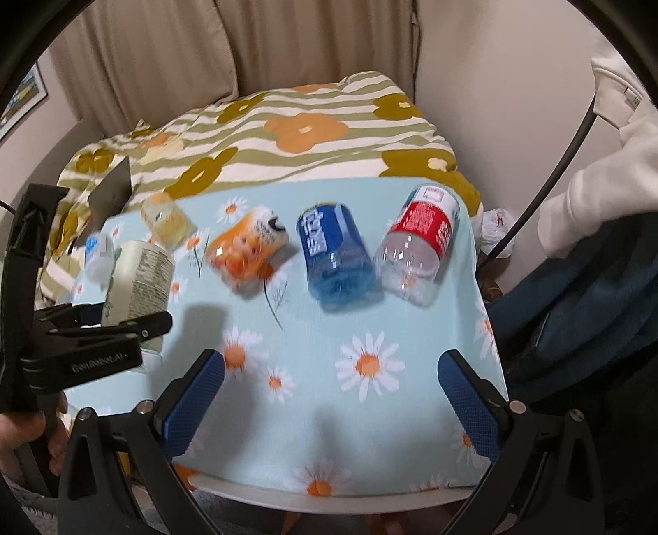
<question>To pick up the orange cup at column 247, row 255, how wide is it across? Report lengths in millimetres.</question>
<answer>83</answer>
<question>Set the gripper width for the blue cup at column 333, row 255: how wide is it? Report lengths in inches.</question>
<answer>2</answer>
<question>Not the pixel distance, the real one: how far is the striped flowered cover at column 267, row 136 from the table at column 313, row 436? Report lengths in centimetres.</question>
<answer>85</answer>
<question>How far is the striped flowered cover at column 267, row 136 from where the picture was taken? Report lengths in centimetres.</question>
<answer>74</answer>
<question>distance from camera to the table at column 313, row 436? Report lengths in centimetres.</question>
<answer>20</answer>
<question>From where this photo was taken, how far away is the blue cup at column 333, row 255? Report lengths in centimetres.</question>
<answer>22</answer>
